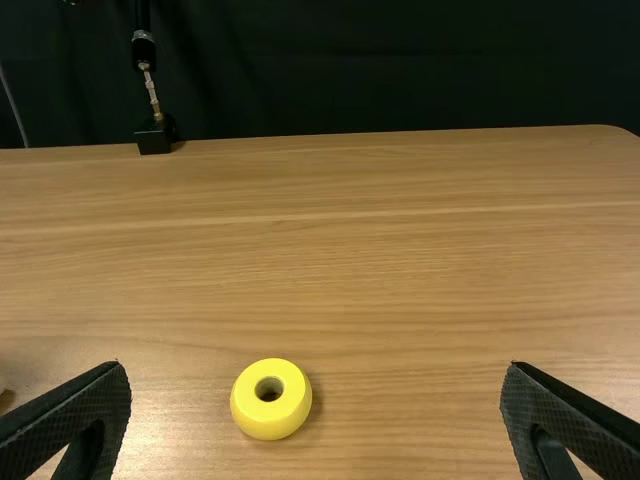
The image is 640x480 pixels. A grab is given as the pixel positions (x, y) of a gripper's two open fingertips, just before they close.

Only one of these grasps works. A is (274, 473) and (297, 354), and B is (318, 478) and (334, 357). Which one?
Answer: A

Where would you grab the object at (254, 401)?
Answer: [[216, 419], [327, 391]]

